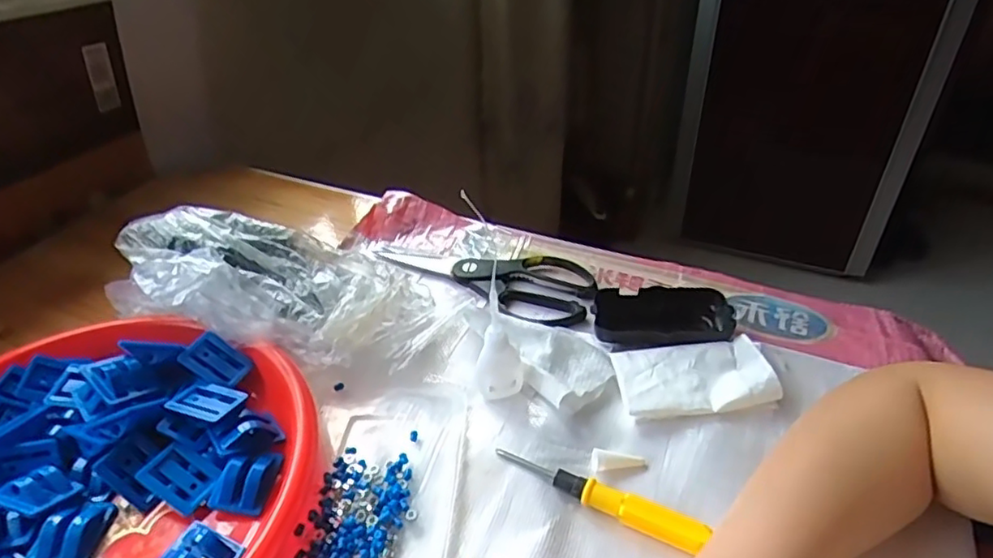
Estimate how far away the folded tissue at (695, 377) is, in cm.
46.4
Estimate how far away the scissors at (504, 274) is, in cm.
58.2
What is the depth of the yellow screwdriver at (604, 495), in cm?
39.1
